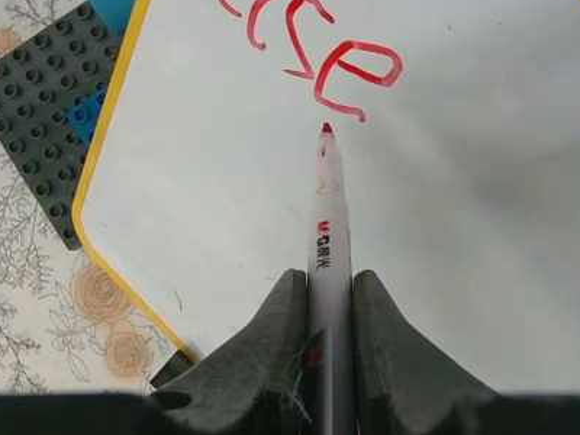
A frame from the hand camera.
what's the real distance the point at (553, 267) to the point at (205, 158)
15.0 cm
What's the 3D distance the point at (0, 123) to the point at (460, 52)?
31.3 cm
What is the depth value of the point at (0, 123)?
39.8 cm
